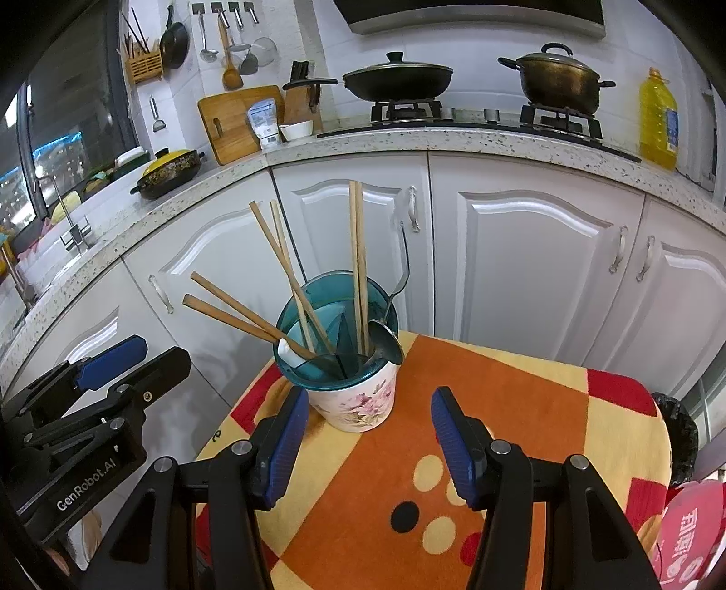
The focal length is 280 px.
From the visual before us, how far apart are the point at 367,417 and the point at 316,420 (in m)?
0.083

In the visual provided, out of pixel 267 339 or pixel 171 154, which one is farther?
pixel 171 154

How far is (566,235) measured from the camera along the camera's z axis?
1.385ft

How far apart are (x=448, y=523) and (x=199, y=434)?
741 mm

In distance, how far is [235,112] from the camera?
0.710m

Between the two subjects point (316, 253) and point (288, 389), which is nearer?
point (288, 389)

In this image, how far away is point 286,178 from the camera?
672 millimetres

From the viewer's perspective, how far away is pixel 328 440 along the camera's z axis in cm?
30.6

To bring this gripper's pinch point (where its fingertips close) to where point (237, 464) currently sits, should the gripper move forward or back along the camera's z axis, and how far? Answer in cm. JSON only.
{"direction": "back", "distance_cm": 6.4}

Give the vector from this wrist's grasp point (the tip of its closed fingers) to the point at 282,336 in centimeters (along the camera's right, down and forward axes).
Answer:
(-7.3, -2.4, 10.4)

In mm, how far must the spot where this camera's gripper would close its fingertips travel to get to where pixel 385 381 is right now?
124

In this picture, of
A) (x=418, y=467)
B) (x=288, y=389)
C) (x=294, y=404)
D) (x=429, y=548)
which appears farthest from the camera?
(x=288, y=389)

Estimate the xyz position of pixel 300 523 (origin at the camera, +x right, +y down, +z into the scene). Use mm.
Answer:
(-69, 212, 233)

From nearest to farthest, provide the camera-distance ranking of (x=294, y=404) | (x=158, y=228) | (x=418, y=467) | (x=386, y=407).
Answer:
1. (x=294, y=404)
2. (x=418, y=467)
3. (x=386, y=407)
4. (x=158, y=228)

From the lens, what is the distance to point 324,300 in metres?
0.304

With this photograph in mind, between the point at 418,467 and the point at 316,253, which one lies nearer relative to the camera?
the point at 418,467

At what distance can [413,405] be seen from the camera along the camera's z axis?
1.059 ft

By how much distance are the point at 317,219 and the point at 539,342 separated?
0.679 metres

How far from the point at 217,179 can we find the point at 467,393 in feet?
2.176

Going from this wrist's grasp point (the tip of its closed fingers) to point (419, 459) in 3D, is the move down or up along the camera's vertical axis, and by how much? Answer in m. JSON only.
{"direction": "down", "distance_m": 0.111}

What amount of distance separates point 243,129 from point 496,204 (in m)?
0.892

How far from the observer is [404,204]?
572 millimetres

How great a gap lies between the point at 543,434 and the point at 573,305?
0.399 m

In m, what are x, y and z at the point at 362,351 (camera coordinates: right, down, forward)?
(-0.004, 0.032, 0.304)

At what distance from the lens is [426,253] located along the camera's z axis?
2.073 ft

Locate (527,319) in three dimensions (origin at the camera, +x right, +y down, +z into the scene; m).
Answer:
(0.391, -0.006, 0.600)

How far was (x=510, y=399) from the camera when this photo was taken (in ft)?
0.981
